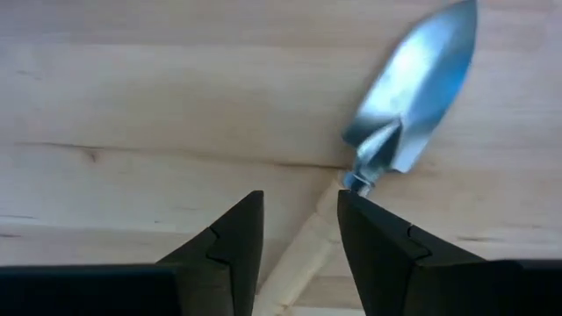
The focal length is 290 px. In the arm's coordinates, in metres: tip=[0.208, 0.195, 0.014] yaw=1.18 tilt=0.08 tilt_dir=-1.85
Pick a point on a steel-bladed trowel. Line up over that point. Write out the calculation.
Steel-bladed trowel: at (413, 88)
Going straight down, the gripper lands at: (306, 179)
Offset right in the image ≈ 0.039 m
Offset up in the image ≈ 0.041 m
Image right, in the arm's axes = (cos(yaw), sin(yaw)) = (cos(1.18), sin(1.18)) = (0.381, 0.925)
Image up, in the arm's axes = (-sin(yaw), cos(yaw)) = (-0.925, 0.381)
Move = offset right * image right + offset up * image up = 0.039 * (0.381, 0.925) + 0.041 * (-0.925, 0.381) = (-0.023, 0.052) m
Goal = tip + move = (0.208, 0.195) + (-0.023, 0.052) = (0.185, 0.247) m
Distance to move = sqrt((-0.023)^2 + 0.052^2) = 0.057 m
Lined up already (within 0.02 m)? 0.057 >= 0.02, so no
